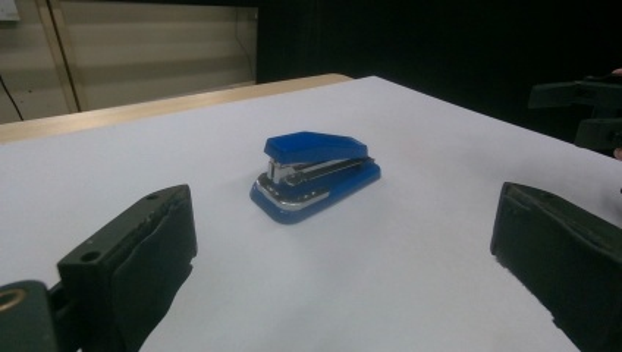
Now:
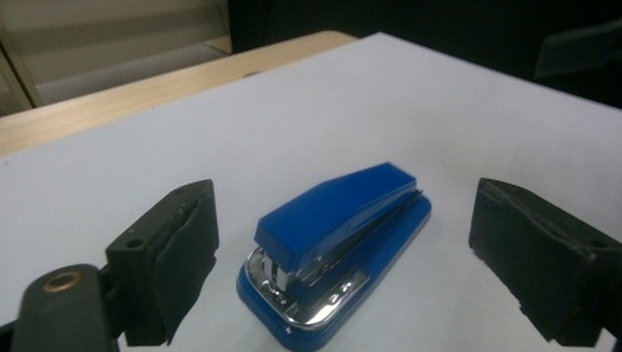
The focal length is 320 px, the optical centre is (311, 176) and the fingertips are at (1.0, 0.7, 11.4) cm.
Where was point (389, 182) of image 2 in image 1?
[348, 142]
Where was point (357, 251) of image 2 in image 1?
[324, 178]
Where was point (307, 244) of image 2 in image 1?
[290, 149]
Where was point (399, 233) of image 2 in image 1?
[355, 179]
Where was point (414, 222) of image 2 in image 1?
[366, 175]
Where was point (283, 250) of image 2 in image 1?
[277, 150]
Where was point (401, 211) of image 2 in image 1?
[357, 167]
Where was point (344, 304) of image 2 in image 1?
[312, 202]
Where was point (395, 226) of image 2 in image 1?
[352, 175]
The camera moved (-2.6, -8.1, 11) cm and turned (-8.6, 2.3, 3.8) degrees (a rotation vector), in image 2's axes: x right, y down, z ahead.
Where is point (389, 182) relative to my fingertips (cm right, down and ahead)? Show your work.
In image 1: (348, 142)
Lens distortion: small
With the camera's turn undone = (348, 142) rotated by (8.6, -2.3, -3.8) degrees = (332, 90)
Shift in y = 90 - 182 = -92 px
Pixels from centre = 90 - 176 = -86 px
Depth = (focal length · move down - pixels from centre · move ahead) / shift = (320 · (-8.1) - (-86) · 11) / (-92) = (-2592 - (-946)) / (-92) = -1646 / (-92) = 17.9 cm
Right of the camera = (x - centre x) · depth / focal length = (389 - 311) · 17.9 / 320 = 4.4 cm
Down from the camera = (y - centre y) · depth / focal length = (182 - 176) · 17.9 / 320 = 0.3 cm
Offset = (right, down, depth) - fingertips = (4.4, 0.3, 17.9) - (1.0, 0.7, 11.4) = (3.4, -0.4, 6.5) cm
If I closed now, would that point be between the fingertips? no
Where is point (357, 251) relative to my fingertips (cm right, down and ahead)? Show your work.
In image 1: (324, 178)
Lens distortion: small
With the camera's turn undone = (324, 178) rotated by (8.6, -2.3, -3.8) degrees = (310, 129)
Shift in y = 129 - 251 = -122 px
Pixels from centre = 129 - 176 = -47 px
Depth = (focal length · move down - pixels from centre · move ahead) / shift = (320 · (-8.1) - (-47) · 11) / (-122) = (-2592 - (-517)) / (-122) = -2075 / (-122) = 17.0 cm
Right of the camera = (x - centre x) · depth / focal length = (357 - 311) · 17.0 / 320 = 2.4 cm
Down from the camera = (y - centre y) · depth / focal length = (251 - 176) · 17.0 / 320 = 4.0 cm
Offset = (right, down, depth) - fingertips = (2.4, 4.0, 17.0) - (1.0, 0.7, 11.4) = (1.4, 3.3, 5.6) cm
If I closed now, would that point be between the fingertips? no
